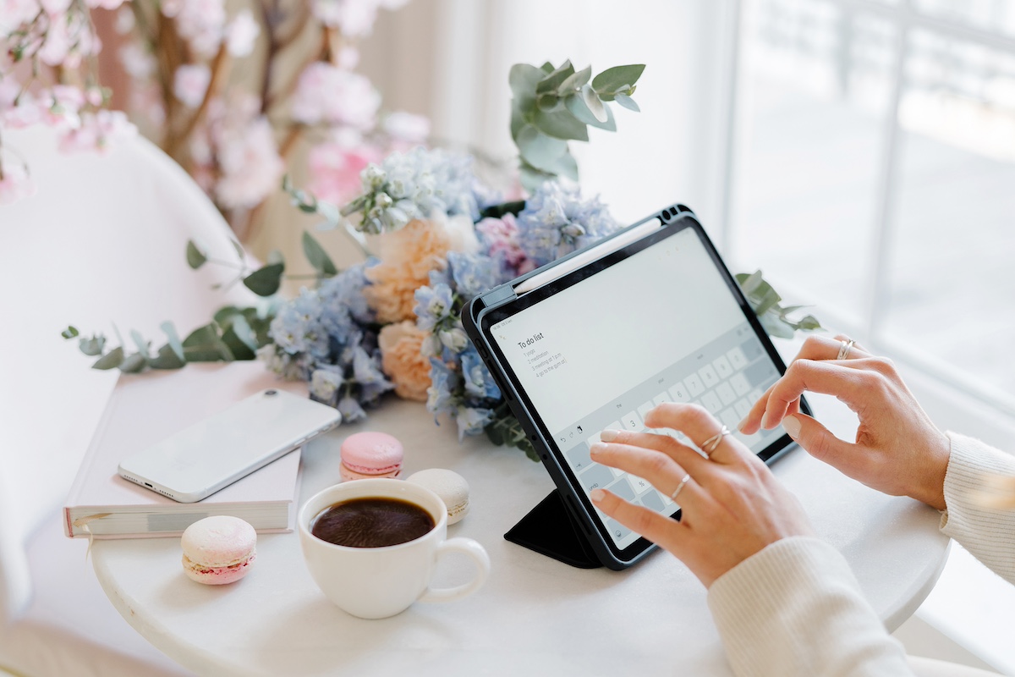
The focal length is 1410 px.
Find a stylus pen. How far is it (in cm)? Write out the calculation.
Pixel: (588, 255)
Edges: (514, 291), (661, 222)
Apparent span = √((661 − 514)² + (291 − 222)²) = 162 px
Physical span ≈ 11.5 cm
Distance = focal length × physical span / apparent span = 1410 × 11.5 / 162 = 100.1 cm
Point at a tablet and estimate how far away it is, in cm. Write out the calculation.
Pixel: (624, 357)
Edges: (548, 470), (706, 235)
Apparent span = √((706 − 548)² + (470 − 235)²) = 283 px
Physical span ≈ 19.8 cm
Distance = focal length × physical span / apparent span = 1410 × 19.8 / 283 = 98.7 cm
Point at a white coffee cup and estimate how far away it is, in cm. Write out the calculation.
Pixel: (385, 564)
Edges: (299, 543), (488, 569)
Apparent span = √((488 − 299)² + (569 − 543)²) = 191 px
Physical span ≈ 11.5 cm
Distance = focal length × physical span / apparent span = 1410 × 11.5 / 191 = 84.9 cm
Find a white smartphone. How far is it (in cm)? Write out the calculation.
Pixel: (228, 444)
Edges: (131, 481), (331, 408)
Apparent span = √((331 − 131)² + (481 − 408)²) = 213 px
Physical span ≈ 15.2 cm
Distance = focal length × physical span / apparent span = 1410 × 15.2 / 213 = 100.6 cm
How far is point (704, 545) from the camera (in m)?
0.857
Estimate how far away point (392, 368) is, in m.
1.104
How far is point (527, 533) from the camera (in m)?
0.946
